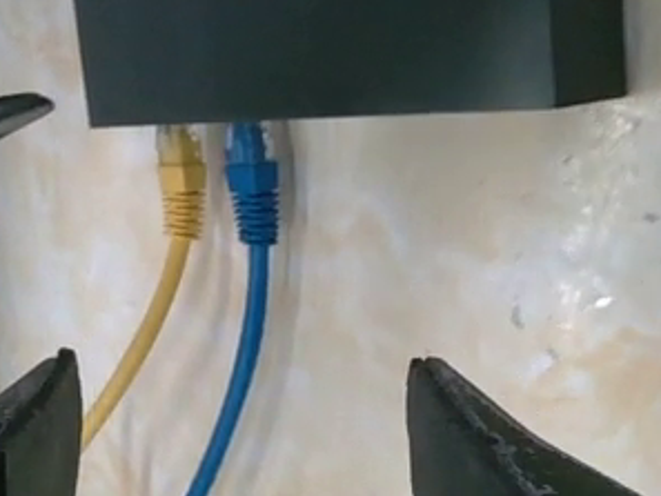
Based on this photo, what's the distance between the spot at pixel <221, 450> and the spot at pixel <125, 90>? (in mm) Digits only.
108
depth of the spot at pixel <555, 334>
(in mm) Digits only.
213
Distance of the spot at pixel <254, 16> from the lens? (in mm) Digits only.
224
How far from the camera would you say the spot at pixel <557, 98> is? (in mm) Digits only.
174
